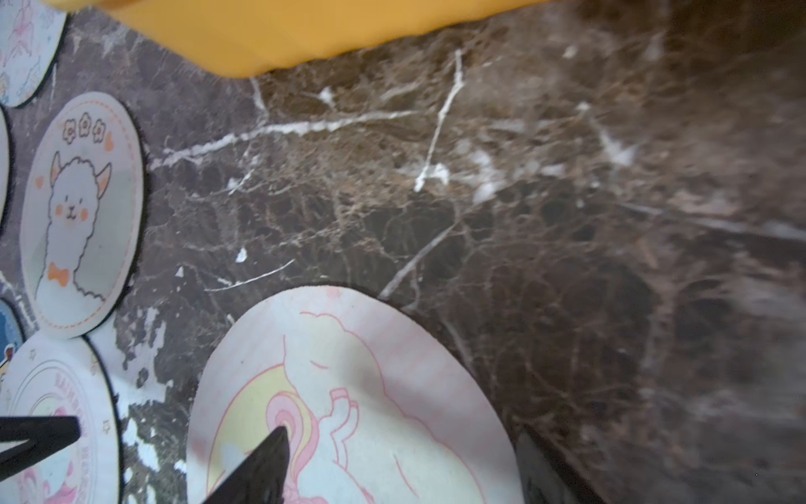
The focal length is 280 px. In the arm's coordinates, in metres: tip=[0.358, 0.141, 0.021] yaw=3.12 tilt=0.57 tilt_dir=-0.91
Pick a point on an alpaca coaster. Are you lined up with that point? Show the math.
Alpaca coaster: pixel (83, 213)
Where the gripper would land: (428, 390)
Offset right in the picture ≈ -0.275 m
Offset up in the picture ≈ 0.072 m
Picture right, in the arm's axes = (cos(yaw), sin(yaw)) = (cos(3.12), sin(3.12)) = (-1.000, 0.022)
Picture up, in the arm's axes = (-sin(yaw), cos(yaw)) = (-0.022, -1.000)
Move = offset right × picture right + offset up × picture up = -0.275 × (-1.000, 0.022) + 0.072 × (-0.022, -1.000) = (0.273, -0.078) m
Target = tip + move = (0.358, 0.141) + (0.273, -0.078) = (0.631, 0.063) m
Distance to move = √(0.273² + (-0.078)²) = 0.284 m
Lined up (within 0.02 m)? 0.284 ≥ 0.02, so no
